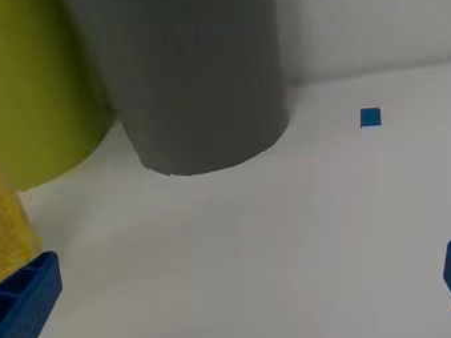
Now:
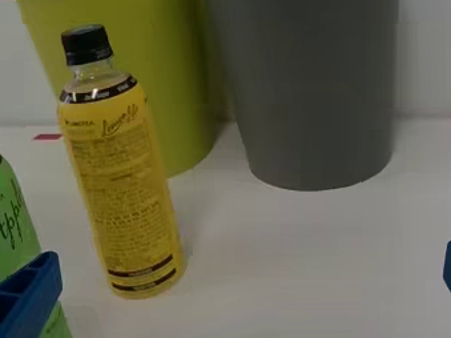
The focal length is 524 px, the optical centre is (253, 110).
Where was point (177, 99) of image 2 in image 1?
[43, 90]
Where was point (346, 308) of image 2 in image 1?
[227, 304]
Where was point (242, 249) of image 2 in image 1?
[120, 251]
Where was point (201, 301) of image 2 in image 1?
[66, 320]
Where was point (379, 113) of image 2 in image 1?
[264, 80]
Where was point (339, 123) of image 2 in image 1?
[219, 96]
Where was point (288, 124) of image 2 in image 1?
[161, 104]
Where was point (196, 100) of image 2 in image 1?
[69, 90]
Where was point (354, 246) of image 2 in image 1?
[242, 231]
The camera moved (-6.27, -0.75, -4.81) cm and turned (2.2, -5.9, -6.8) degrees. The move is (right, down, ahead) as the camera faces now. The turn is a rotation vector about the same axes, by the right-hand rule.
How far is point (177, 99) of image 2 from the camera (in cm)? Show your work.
In image 1: (43, 90)
Lens distortion: small
Corrected for the turn = (43, 90) rotated by (-2.2, 5.9, 6.8) degrees = (106, 90)
Parallax in x = 106 − 177 = -71 px
Pixels from centre = 106 − 253 = -147 px
Depth = (focal length × move right − pixels from centre × move ahead) / parallax = (524 × (-6.27) − (-147) × (-4.81)) / (-71) = (-3285.48 − 707.07) / (-71) = -3992.55 / (-71) = 56.2 cm
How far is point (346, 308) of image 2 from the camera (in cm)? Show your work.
In image 1: (227, 304)
Lens distortion: small
Corrected for the turn = (227, 304) rotated by (-2.2, 5.9, 6.8) degrees = (257, 325)
Parallax in x = 257 − 346 = -89 px
Pixels from centre = 257 − 253 = 4 px
Depth = (focal length × move right − pixels from centre × move ahead) / parallax = (524 × (-6.27) − 4 × (-4.81)) / (-89) = (-3285.48 − (-19.24)) / (-89) = -3266.24 / (-89) = 36.7 cm
